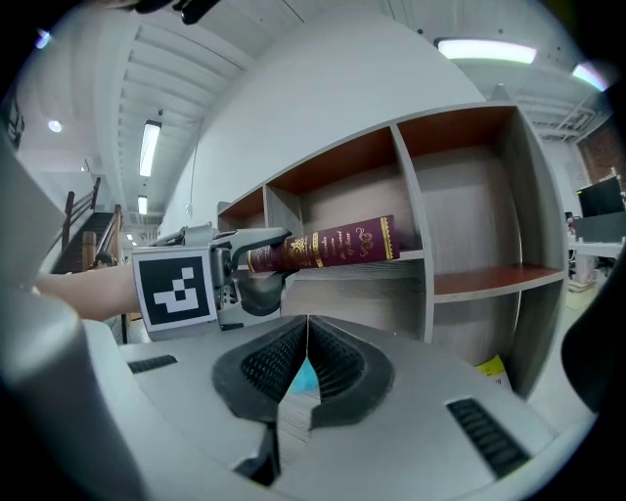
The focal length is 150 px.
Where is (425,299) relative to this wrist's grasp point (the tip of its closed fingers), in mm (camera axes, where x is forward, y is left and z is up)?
(67, -168, -22)

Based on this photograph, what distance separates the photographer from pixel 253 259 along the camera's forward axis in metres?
0.22

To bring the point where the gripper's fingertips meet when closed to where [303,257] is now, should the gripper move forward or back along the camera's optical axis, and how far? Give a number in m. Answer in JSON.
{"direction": "forward", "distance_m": 0.068}

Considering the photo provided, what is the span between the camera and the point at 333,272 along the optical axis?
37.4 cm

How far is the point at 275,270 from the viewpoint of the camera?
20.7cm

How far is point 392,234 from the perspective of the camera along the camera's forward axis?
5.05 inches

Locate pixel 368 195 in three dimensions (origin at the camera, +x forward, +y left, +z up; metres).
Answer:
(0.341, -0.138, 0.128)

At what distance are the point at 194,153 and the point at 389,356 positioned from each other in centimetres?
218.9

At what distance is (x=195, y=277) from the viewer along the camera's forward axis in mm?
82

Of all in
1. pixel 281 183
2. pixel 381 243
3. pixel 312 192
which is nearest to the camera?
pixel 381 243

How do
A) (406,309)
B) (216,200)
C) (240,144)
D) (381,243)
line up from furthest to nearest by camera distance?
1. (216,200)
2. (240,144)
3. (406,309)
4. (381,243)

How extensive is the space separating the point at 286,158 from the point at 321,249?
0.48 meters

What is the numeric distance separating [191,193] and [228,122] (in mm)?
829

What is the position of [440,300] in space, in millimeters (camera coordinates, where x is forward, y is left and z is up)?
(157, -174, -73)

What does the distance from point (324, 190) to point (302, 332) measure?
385mm

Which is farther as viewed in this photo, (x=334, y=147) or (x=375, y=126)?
(x=334, y=147)

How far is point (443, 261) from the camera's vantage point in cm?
25.2

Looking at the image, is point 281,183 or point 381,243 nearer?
point 381,243

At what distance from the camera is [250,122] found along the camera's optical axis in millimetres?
628

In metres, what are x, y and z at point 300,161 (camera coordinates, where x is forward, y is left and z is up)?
(0.284, 0.024, 0.178)

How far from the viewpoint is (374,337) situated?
0.241 feet

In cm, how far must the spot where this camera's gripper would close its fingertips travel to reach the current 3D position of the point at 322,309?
34.3

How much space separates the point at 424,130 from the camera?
181 millimetres

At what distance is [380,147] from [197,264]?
333mm

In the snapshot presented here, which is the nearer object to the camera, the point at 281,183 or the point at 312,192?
the point at 281,183

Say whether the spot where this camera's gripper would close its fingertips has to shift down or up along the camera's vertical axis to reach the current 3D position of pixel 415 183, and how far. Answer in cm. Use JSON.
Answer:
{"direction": "up", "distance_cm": 14.2}

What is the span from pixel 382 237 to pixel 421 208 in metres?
0.10
